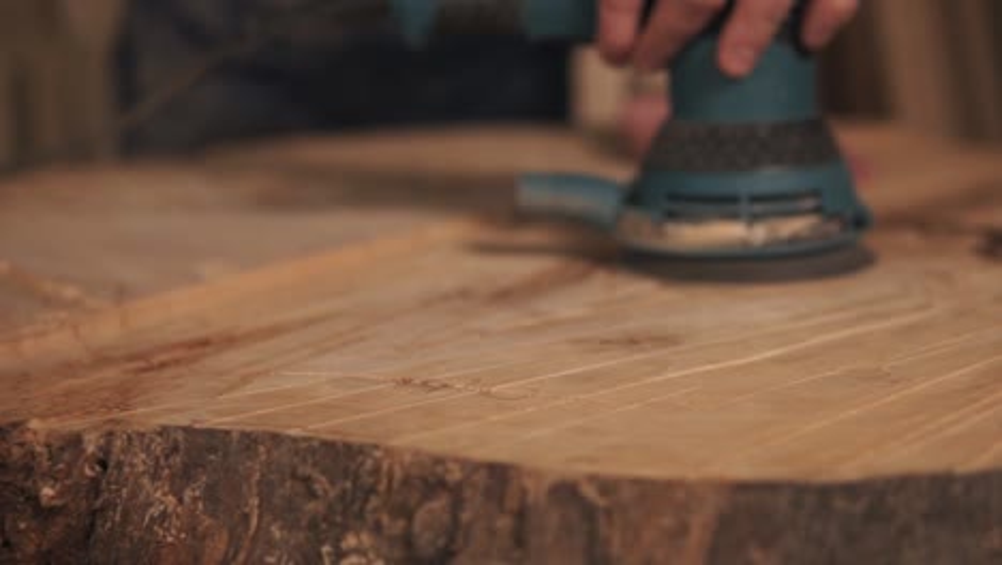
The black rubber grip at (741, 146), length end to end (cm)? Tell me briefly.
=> close to 9.2 centimetres
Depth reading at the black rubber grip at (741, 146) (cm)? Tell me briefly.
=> Close to 112.8 centimetres.
